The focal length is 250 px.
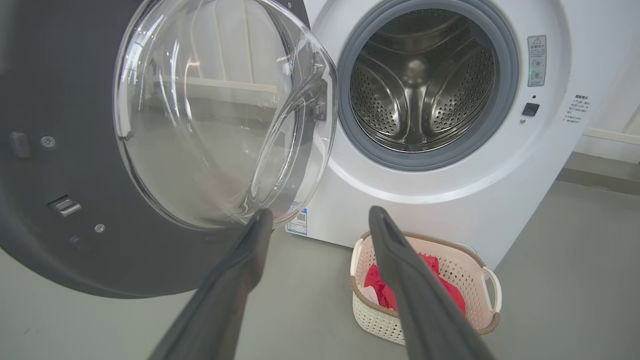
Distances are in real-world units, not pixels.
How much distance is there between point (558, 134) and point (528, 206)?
0.165 m

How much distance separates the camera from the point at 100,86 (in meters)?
0.177

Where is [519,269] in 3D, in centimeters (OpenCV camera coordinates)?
(61.2, 22.8, 73.3)

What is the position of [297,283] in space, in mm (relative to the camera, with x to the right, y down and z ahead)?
(-63, 245, 674)

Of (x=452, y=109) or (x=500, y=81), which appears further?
(x=452, y=109)

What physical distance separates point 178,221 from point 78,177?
0.354ft

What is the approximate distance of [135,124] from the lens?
0.207m

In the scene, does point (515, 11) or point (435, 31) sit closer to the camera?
point (515, 11)

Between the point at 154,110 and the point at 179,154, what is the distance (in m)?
0.048

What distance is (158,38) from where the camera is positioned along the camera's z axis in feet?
0.671

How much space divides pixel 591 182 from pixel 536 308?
0.995 metres

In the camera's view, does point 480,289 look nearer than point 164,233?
No

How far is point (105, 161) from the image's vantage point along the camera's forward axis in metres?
0.193

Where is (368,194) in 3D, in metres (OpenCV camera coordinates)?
(0.122, -0.001, 0.625)

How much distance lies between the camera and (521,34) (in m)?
0.389

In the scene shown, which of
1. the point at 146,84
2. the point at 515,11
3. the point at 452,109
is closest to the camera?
the point at 146,84

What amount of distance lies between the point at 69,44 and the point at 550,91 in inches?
25.45

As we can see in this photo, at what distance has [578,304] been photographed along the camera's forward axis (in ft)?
2.087

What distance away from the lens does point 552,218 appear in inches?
37.33

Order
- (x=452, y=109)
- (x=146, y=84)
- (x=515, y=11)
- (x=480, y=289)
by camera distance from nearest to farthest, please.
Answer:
(x=146, y=84) → (x=515, y=11) → (x=480, y=289) → (x=452, y=109)

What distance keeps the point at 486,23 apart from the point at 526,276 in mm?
709

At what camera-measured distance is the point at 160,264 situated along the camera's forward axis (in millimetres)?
267

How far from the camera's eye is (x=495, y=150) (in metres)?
0.499
